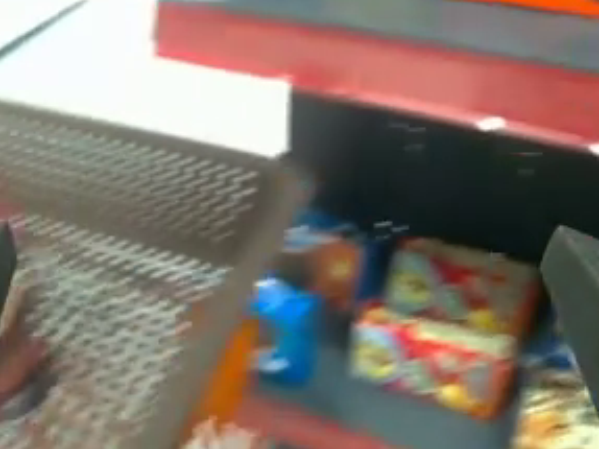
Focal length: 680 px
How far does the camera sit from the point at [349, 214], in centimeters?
Its depth is about 78.3 cm.
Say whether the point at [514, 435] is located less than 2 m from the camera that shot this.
Yes
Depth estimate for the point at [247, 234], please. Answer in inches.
The camera is 16.1 in from the point at [247, 234].
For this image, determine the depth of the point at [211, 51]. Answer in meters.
About 0.476 m from the camera.
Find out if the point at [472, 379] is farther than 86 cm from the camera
No
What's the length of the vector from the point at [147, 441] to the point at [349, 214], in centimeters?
Just about 53.4 cm.
